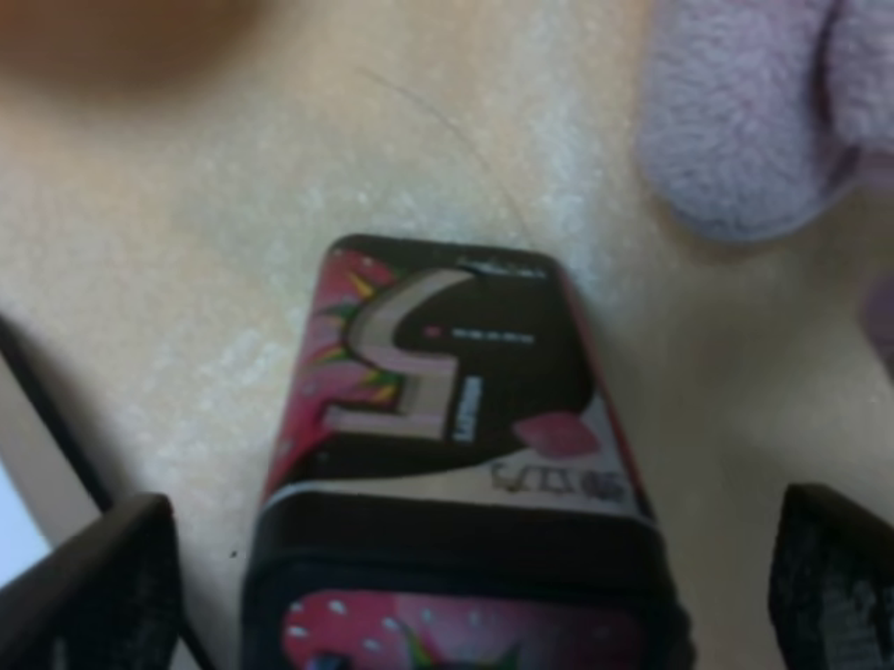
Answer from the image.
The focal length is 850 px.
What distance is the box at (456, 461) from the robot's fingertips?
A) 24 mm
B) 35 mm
B
